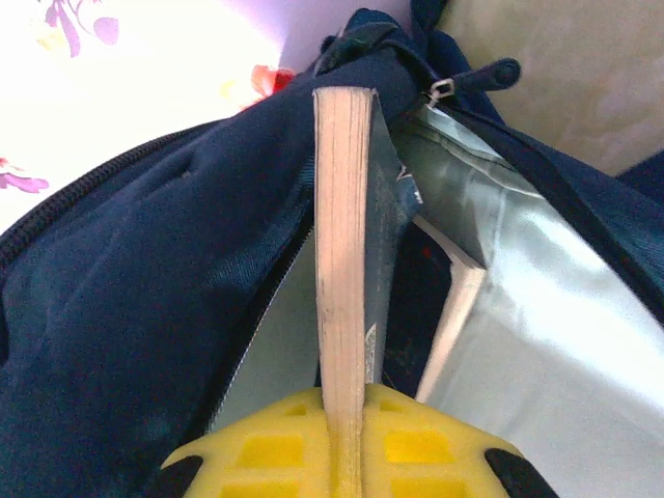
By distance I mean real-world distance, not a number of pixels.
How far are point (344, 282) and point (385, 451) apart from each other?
28 mm

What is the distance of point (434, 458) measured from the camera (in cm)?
7.0

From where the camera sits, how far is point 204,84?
37.0 cm

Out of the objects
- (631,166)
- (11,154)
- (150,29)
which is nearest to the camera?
(631,166)

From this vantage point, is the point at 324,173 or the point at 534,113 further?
the point at 534,113

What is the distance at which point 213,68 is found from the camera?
360 millimetres

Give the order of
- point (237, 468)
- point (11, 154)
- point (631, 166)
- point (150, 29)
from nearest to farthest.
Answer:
point (237, 468) < point (631, 166) < point (150, 29) < point (11, 154)

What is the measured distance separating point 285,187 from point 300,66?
11.46 inches

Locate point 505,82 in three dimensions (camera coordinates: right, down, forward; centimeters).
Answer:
(8.7, -8.6, 20.5)

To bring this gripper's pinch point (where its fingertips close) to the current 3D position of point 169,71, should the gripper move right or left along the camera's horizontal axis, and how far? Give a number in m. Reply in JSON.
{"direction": "left", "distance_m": 0.147}

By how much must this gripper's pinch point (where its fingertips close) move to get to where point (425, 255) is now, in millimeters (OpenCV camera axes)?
(53, -33, 148)

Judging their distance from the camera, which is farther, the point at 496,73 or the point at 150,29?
the point at 150,29

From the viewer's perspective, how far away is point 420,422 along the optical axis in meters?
0.073

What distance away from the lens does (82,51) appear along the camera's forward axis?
0.326m

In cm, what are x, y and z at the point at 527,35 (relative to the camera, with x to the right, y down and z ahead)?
(12.3, -13.6, 25.5)

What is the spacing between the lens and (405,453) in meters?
0.071

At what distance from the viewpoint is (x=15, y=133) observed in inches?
14.51

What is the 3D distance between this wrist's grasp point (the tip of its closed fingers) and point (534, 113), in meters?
0.231

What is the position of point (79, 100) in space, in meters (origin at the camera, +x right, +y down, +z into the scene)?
(-0.228, -0.133, 0.357)

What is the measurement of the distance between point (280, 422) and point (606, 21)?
254 millimetres

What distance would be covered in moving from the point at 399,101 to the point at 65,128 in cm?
34.3

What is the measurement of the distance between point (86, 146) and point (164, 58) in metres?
0.128

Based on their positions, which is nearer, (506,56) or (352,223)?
(352,223)

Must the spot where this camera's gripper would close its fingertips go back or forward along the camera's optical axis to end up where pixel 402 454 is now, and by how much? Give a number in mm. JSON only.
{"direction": "back", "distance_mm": 22}

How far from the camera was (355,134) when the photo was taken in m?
0.066

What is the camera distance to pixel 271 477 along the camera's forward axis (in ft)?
0.192
